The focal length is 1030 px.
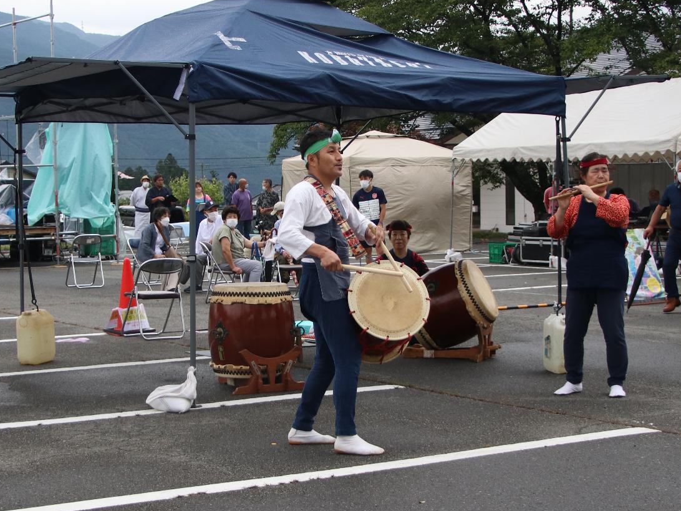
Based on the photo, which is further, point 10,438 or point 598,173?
point 598,173

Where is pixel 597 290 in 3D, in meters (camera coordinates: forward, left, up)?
(7.82, -1.91, -0.26)

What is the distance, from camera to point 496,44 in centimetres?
2729

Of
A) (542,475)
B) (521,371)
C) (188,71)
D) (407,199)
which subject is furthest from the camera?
(407,199)

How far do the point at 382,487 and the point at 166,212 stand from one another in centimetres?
927

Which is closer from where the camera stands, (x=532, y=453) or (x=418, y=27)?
(x=532, y=453)

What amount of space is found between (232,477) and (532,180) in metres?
24.6

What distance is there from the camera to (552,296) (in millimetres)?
15287

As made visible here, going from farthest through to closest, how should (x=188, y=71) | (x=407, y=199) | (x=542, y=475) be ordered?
(x=407, y=199) > (x=188, y=71) > (x=542, y=475)

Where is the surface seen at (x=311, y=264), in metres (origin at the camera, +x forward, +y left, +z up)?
(6.11, 0.17, -0.06)

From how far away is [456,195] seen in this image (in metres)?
25.2

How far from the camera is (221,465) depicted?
593 centimetres

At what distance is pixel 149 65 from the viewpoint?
7390 millimetres

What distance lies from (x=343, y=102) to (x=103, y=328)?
5027mm

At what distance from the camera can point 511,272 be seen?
19.5 metres

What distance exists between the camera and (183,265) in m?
11.0

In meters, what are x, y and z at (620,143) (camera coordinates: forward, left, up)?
(18.55, -4.92, 1.97)

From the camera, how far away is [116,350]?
1029cm

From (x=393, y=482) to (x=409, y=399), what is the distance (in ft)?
7.63

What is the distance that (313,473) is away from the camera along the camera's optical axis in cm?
573

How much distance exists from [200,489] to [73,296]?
11039 mm

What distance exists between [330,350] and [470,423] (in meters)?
1.45
